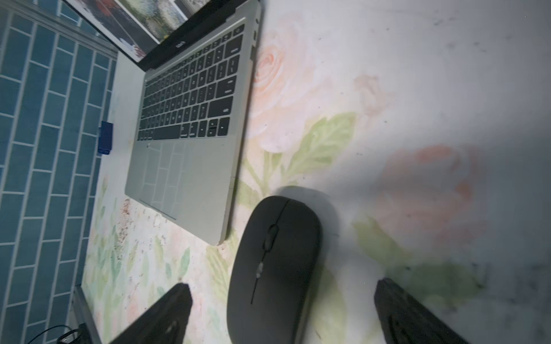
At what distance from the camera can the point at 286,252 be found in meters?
0.107

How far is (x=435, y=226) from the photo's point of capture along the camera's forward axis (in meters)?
0.085

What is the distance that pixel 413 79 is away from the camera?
96 millimetres

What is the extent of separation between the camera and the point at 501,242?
7.3cm

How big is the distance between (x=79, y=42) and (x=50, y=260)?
634 mm

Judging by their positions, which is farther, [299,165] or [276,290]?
[299,165]

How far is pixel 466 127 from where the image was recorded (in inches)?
3.25

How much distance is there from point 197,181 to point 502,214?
217mm

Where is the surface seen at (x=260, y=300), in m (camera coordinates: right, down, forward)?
(-0.010, 0.066, 0.111)

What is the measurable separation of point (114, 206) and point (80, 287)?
0.361 meters

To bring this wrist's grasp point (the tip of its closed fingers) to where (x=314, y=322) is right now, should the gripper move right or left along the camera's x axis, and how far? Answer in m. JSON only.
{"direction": "right", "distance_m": 0.021}

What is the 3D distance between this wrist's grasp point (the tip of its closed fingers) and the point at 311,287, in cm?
3.2

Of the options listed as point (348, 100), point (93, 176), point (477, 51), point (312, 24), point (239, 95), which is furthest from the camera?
point (93, 176)

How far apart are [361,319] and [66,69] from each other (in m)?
0.942

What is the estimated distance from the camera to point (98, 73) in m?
0.657

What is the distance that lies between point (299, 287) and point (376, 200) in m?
0.058

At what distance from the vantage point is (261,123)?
0.534 ft

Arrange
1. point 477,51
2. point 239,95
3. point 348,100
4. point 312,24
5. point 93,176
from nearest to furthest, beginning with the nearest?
1. point 477,51
2. point 348,100
3. point 312,24
4. point 239,95
5. point 93,176

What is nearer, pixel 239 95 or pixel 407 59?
pixel 407 59

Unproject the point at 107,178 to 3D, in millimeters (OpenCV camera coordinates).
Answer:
(-453, 0, 511)

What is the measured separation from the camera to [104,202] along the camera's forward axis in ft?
1.648

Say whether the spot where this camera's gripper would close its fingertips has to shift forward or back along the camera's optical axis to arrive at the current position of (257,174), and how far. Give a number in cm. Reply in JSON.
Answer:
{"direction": "forward", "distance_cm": 6.4}

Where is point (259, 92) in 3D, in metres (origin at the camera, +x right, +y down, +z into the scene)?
(-0.016, -0.070, 0.168)

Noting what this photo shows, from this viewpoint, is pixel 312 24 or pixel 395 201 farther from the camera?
pixel 312 24

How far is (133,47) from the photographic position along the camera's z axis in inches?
12.38

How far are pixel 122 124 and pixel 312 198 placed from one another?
1.827 ft

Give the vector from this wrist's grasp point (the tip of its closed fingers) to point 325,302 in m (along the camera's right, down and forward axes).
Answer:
(0.026, 0.016, 0.016)
